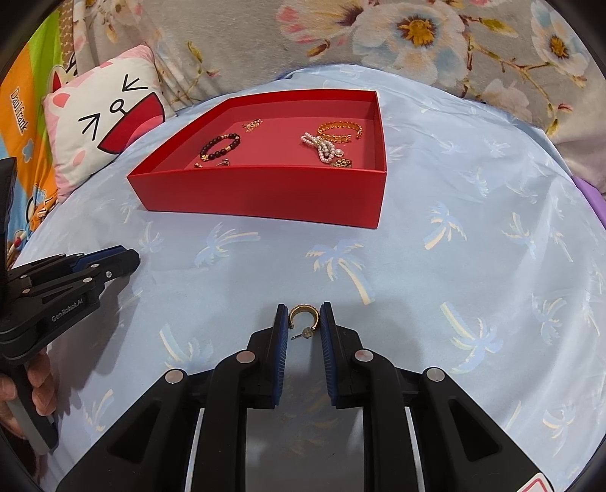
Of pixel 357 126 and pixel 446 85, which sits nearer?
pixel 357 126

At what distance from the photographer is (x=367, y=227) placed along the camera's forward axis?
0.548 feet

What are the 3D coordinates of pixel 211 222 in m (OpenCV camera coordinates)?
(-0.079, -0.027, 0.188)

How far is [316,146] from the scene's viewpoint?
245mm

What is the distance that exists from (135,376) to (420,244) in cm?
21.4

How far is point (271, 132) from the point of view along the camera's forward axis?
0.298m

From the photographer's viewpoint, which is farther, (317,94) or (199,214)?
(317,94)

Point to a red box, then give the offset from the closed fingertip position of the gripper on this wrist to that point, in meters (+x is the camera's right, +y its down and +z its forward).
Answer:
(265, 193), offset (-0.029, -0.080, 0.033)

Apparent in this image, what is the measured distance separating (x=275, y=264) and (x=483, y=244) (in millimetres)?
163

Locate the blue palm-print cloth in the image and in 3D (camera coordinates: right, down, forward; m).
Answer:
(474, 235), at (0.138, -0.016, 0.154)

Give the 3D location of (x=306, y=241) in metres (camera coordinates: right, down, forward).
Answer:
(0.001, -0.009, 0.165)

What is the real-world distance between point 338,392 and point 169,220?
211mm

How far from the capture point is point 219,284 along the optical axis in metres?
0.148

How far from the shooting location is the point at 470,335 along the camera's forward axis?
10.7 centimetres

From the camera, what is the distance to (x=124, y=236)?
0.194m

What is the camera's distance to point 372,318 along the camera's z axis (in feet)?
0.406

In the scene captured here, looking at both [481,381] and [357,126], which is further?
[357,126]

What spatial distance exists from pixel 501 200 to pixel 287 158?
9.46 inches

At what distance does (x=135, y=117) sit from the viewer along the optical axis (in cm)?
36.5
